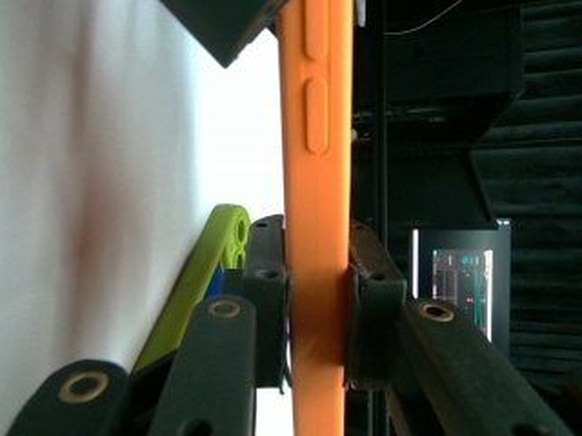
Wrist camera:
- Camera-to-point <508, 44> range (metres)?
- 1.21 m
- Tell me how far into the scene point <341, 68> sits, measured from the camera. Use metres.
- 0.07 m
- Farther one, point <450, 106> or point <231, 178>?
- point <450, 106>
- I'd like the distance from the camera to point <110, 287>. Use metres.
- 0.12 m
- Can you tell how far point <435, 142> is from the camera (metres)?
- 1.52 m
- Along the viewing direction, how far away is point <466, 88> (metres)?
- 1.22 m
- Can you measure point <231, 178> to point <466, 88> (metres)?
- 1.19 m
